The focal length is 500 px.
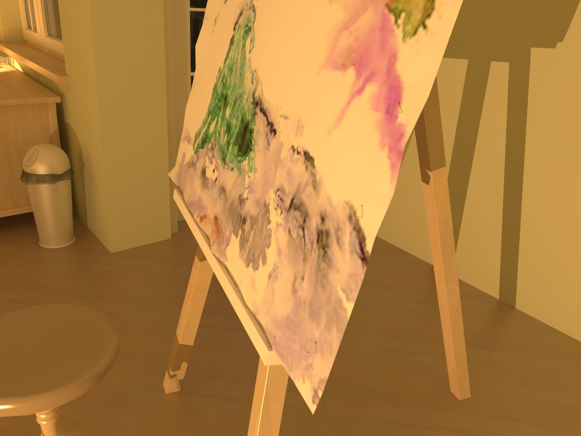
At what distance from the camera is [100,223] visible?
2685 millimetres

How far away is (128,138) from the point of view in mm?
2475

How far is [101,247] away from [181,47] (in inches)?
45.1

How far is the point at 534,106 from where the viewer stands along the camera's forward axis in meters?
2.14

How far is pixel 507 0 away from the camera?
2144 mm

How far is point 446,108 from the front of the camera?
2.49m

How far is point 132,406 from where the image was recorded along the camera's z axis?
1.69 meters

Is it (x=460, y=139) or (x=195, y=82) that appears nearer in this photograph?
(x=195, y=82)

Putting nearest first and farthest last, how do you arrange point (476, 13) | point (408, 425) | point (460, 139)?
1. point (408, 425)
2. point (476, 13)
3. point (460, 139)

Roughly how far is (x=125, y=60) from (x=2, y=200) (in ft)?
3.59

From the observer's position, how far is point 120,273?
2458 mm

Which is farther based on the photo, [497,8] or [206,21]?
[497,8]

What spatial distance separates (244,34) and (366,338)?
140 centimetres

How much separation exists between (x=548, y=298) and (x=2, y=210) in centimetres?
279

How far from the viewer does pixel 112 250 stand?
2.64 meters

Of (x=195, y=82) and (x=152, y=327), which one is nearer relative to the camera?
(x=195, y=82)

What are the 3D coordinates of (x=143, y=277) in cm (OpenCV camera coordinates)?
(-71, 29, 244)

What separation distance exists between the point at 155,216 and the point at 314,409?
2151 millimetres

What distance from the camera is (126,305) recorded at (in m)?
2.22

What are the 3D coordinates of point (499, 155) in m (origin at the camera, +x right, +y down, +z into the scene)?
(0.96, -0.29, 2.32)

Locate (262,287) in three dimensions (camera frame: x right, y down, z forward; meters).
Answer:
(-0.05, 0.13, 0.94)

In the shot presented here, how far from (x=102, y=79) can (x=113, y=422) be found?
149 centimetres

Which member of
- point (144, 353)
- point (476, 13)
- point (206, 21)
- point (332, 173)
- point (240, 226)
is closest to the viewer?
point (332, 173)
